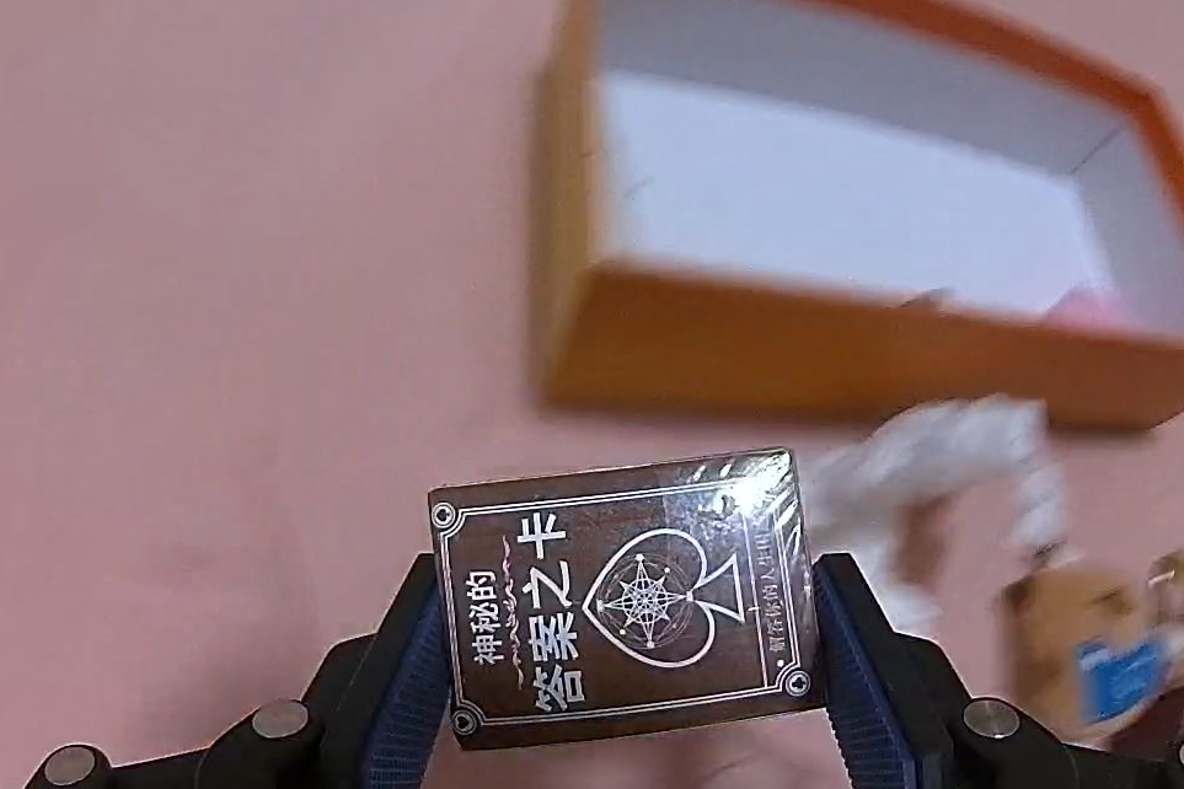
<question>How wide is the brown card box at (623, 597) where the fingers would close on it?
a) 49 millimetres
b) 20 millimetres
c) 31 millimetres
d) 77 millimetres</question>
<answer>a</answer>
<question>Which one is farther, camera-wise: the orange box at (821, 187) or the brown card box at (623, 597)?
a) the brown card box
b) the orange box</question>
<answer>b</answer>
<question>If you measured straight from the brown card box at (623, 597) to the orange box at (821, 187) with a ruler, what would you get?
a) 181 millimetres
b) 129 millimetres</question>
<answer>a</answer>
